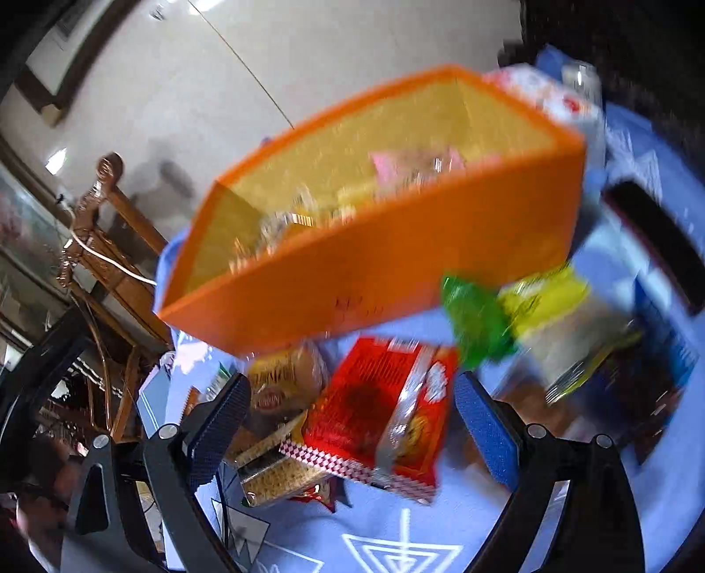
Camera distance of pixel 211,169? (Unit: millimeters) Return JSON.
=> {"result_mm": 479}
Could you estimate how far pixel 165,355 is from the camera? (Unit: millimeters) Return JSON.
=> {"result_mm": 675}
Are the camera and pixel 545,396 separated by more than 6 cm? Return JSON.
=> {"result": true}
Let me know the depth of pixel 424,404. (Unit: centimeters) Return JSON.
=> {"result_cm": 13.6}
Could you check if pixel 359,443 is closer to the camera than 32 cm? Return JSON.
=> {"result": true}
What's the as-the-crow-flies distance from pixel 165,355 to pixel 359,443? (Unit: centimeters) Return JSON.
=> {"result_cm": 80.3}
